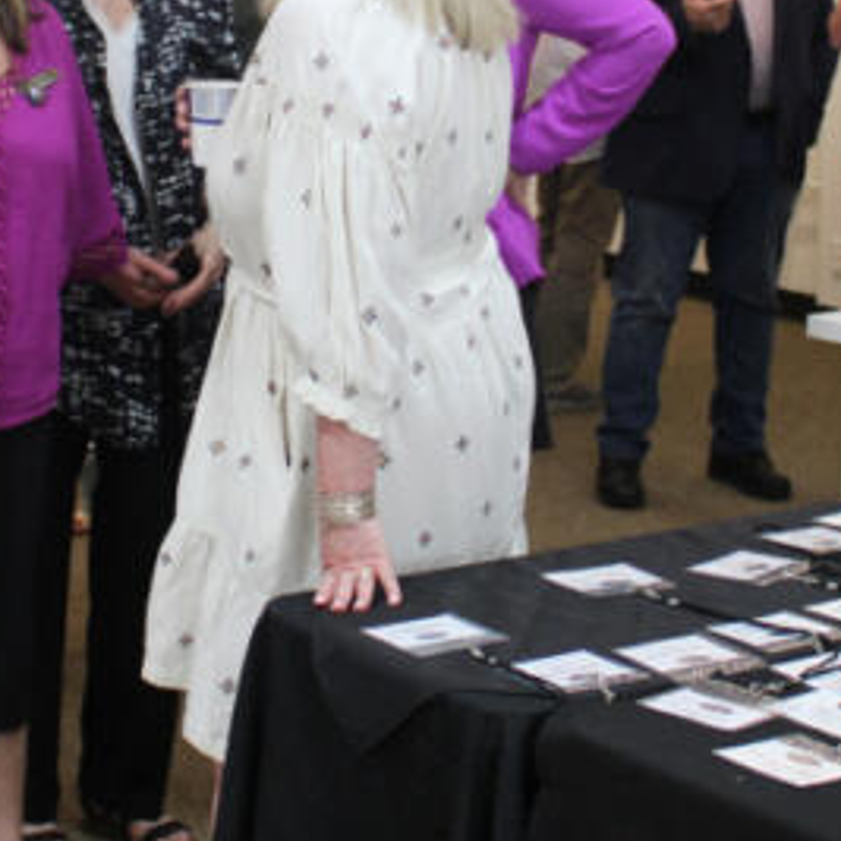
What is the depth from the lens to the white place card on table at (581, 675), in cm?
202.0
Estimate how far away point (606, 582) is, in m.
2.32
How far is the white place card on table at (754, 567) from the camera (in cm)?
237.9
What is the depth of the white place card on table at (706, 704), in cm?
194.3
